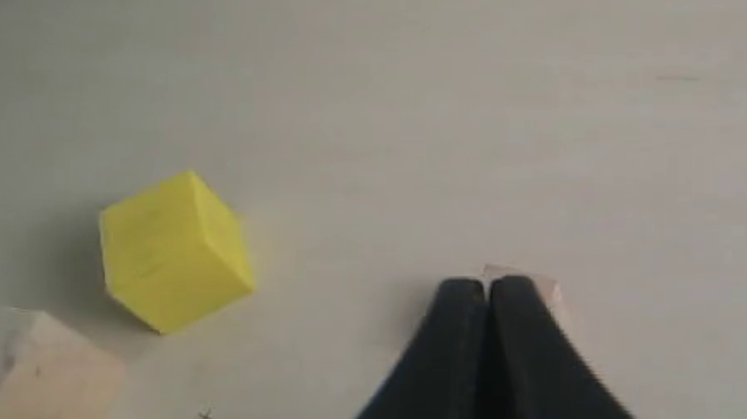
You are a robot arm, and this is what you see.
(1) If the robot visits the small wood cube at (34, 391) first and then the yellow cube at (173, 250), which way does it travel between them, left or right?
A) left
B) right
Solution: B
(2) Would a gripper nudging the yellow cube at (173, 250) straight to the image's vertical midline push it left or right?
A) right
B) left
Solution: A
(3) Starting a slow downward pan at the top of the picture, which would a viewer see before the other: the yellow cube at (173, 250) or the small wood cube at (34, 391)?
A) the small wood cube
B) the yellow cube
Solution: B
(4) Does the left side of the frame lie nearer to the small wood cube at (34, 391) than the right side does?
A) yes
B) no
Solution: A
